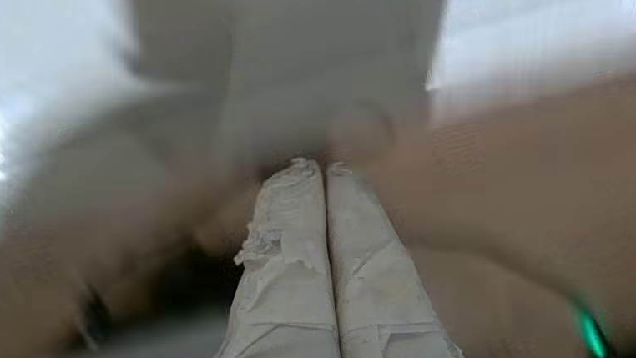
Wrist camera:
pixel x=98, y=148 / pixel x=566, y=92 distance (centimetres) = 60
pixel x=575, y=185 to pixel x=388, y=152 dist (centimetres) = 24
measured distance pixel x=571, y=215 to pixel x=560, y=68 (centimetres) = 20
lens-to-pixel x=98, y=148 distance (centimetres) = 72
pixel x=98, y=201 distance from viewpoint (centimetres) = 75
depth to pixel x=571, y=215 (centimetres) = 73
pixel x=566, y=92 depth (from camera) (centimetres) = 68
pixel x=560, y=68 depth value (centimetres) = 67
